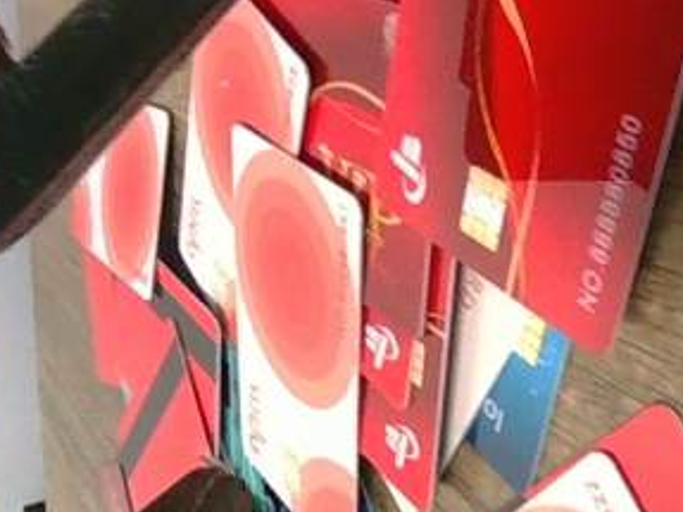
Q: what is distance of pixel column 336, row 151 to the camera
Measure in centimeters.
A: 17.5 centimeters.
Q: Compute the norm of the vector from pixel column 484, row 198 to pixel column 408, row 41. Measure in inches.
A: 1.2 inches.
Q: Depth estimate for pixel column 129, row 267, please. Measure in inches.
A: 11.4 inches.
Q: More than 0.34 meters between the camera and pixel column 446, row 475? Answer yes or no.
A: No.
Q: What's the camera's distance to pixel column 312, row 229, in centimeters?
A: 18.3 centimeters.
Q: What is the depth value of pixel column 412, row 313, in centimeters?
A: 15.9 centimeters.
